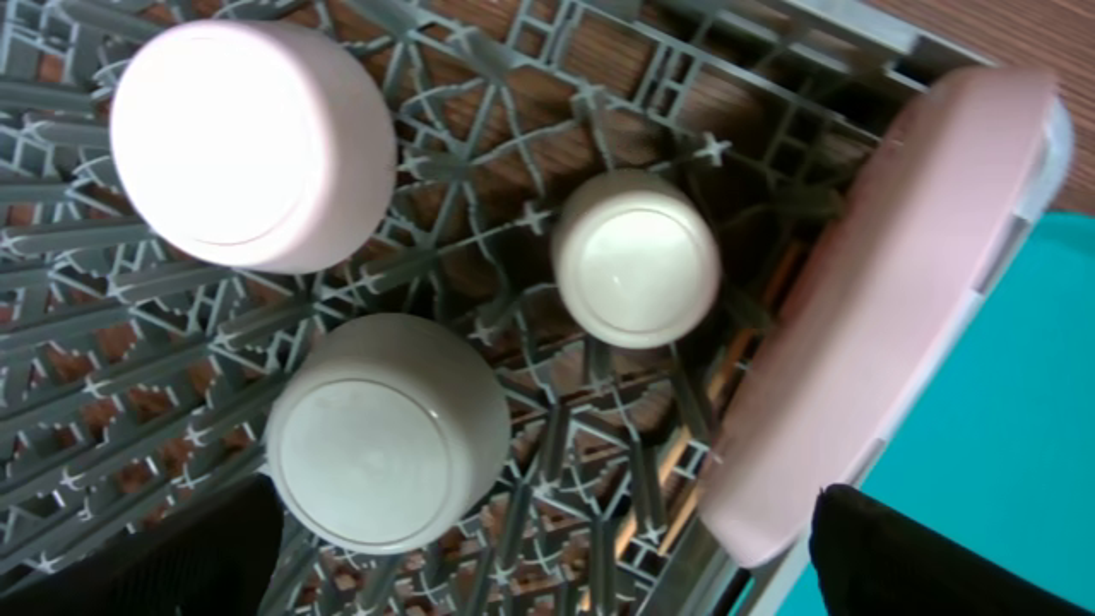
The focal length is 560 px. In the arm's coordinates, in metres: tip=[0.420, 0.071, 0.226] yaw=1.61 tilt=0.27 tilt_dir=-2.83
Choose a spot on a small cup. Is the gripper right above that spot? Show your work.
Small cup: at (252, 136)
Going straight down, the gripper lands at: (576, 294)
Offset right in the image: about -0.129 m
Offset up in the image: about 0.075 m
Image right, in the arm's axes = (cos(yaw), sin(yaw)) = (cos(1.61), sin(1.61)) = (-0.039, 0.999)
Image up, in the arm's axes = (-sin(yaw), cos(yaw)) = (-0.999, -0.039)
Move = offset right * image right + offset up * image up = -0.129 * (-0.039, 0.999) + 0.075 * (-0.999, -0.039) = (-0.070, -0.132) m
Target = tip + move = (0.420, 0.071) + (-0.070, -0.132) = (0.350, -0.061) m
Length of the move = sqrt((-0.070)^2 + (-0.132)^2) = 0.149 m
Lined up (within 0.02 m)? 0.149 >= 0.02, so no
